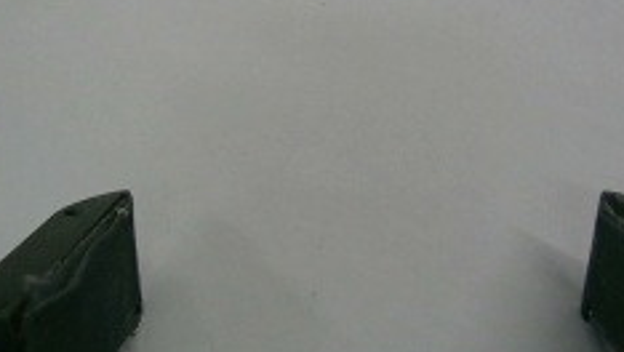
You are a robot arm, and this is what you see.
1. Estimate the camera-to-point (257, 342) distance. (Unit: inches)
4.0 inches
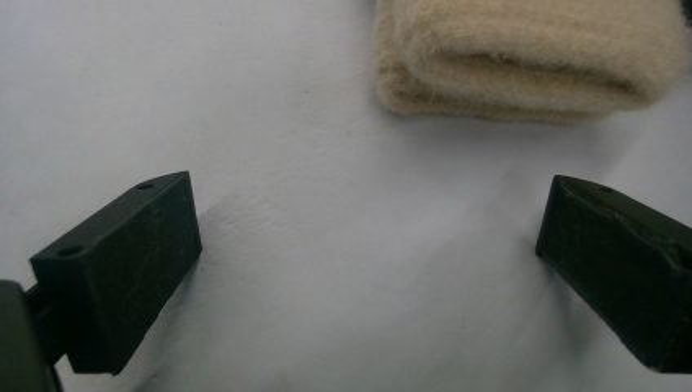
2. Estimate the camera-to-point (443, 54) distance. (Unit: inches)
3.2 inches
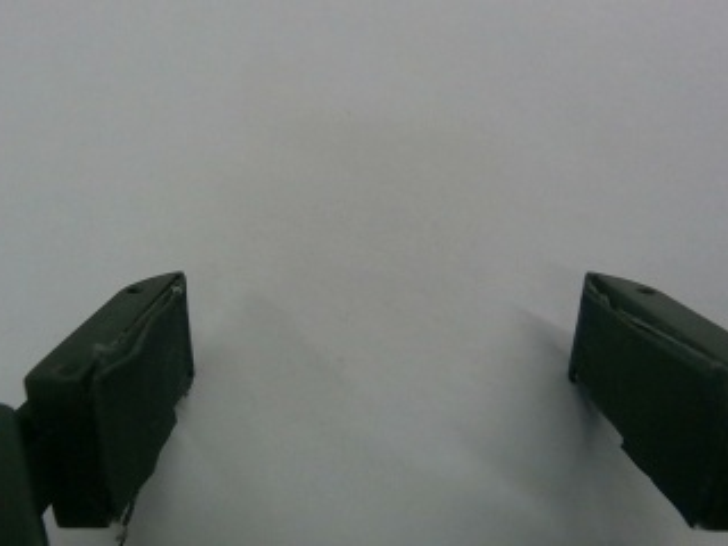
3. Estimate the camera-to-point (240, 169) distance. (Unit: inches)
5.1 inches
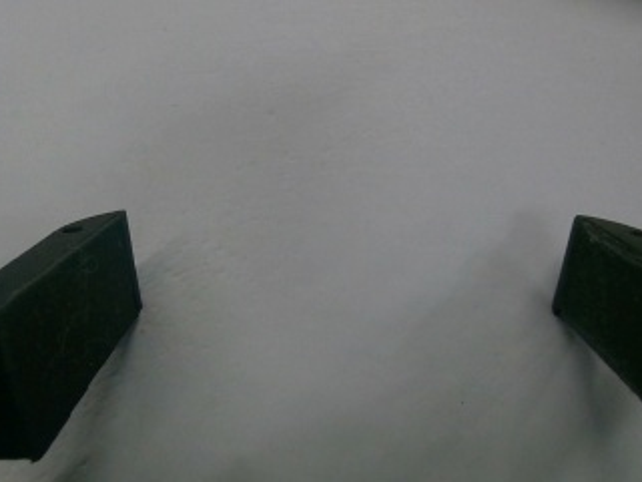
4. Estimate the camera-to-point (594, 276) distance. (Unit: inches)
3.0 inches
